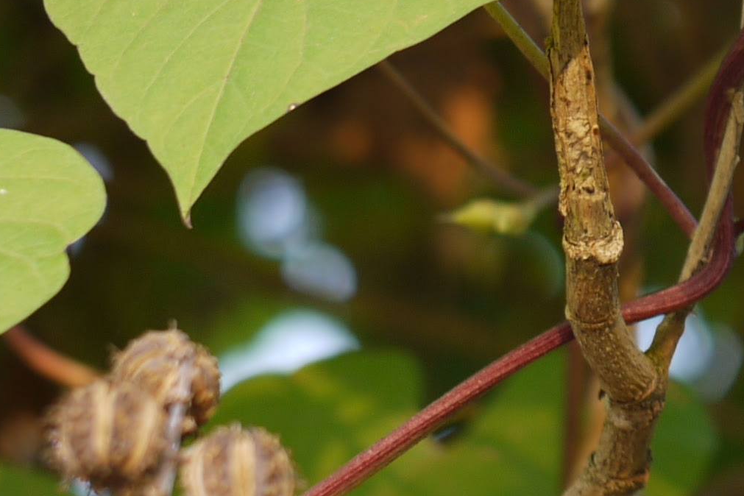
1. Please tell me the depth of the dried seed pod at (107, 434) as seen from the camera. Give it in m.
~0.220 meters
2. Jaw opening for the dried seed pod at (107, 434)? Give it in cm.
~1.2 centimeters
